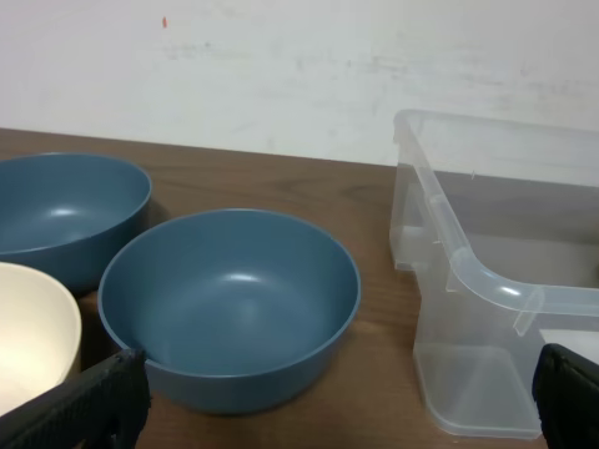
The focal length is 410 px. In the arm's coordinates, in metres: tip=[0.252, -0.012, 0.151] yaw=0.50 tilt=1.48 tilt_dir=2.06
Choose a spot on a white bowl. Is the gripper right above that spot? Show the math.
White bowl: pixel (4, 309)
Spot straight below the gripper: below the picture
Error right in the picture ≈ -0.195 m
Error up in the picture ≈ 0.125 m
Picture right, in the arm's axes = (cos(yaw), sin(yaw)) = (cos(0.50), sin(0.50)) = (0.878, 0.479)
Picture up, in the arm's axes = (-sin(yaw), cos(yaw)) = (-0.479, 0.878)
Move = error right × picture right + error up × picture up = -0.195 × (0.878, 0.479) + 0.125 × (-0.479, 0.878) = (-0.231, 0.016) m
Target = tip + move = (0.252, -0.012) + (-0.231, 0.016) = (0.021, 0.004) m
Length of the move = √((-0.231)² + 0.016²) = 0.232 m
Lined up (within 0.02 m)? 0.232 ≥ 0.02, so no
